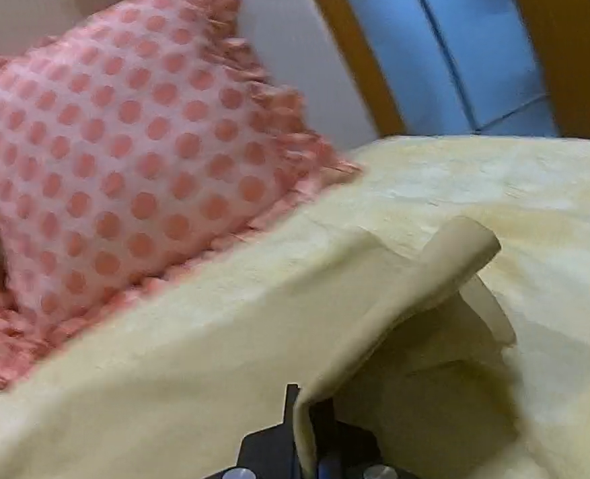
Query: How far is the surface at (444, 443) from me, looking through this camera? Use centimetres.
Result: 11 centimetres
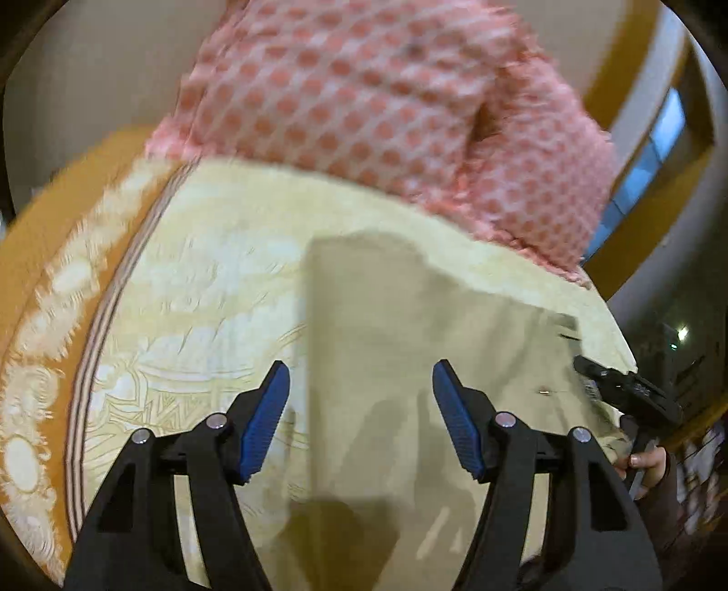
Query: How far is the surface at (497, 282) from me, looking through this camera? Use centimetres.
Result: 34 centimetres
